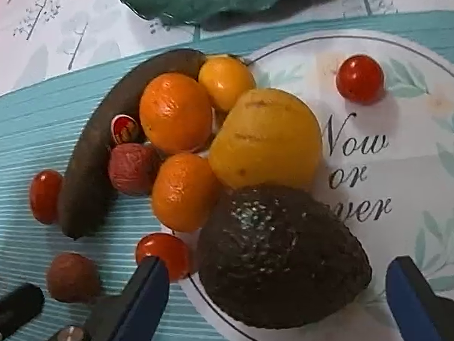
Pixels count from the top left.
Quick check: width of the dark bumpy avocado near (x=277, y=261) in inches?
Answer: 2.3 inches
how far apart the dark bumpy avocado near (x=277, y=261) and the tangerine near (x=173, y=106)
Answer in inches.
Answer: 4.1 inches
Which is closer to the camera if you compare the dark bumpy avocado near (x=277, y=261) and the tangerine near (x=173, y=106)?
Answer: the dark bumpy avocado
